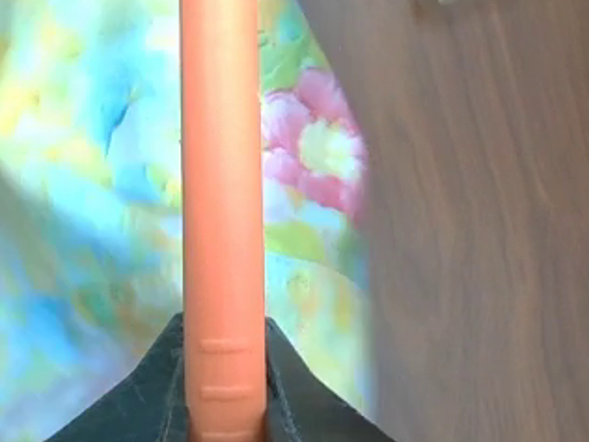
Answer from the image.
Input: Range to point (92, 125)?
Output: 16.7 cm
Input: Point (95, 332) — depth?
Output: 17.5 cm
Input: I'm wondering how far point (509, 347) is from point (90, 97).
Output: 31.5 cm
Input: Camera distance of point (452, 250)?
Output: 41.7 cm
Input: Is point (17, 198) nearer to the camera than point (509, 347), or the other way round?
Output: Point (17, 198)
Input: From this vantage point, how far off is point (90, 97)?
Output: 16.9 cm
